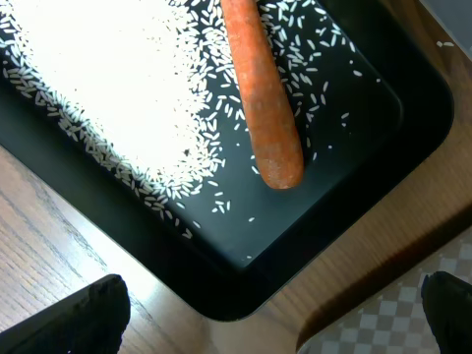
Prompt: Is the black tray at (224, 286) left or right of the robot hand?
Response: Left.

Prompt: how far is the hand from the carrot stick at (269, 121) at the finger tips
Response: About 107mm.

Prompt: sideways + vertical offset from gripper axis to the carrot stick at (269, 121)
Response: Left: 2mm, then up: 22mm.

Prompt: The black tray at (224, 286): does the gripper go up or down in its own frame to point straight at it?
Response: Down.

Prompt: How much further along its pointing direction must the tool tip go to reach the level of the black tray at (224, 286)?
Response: About 91mm.

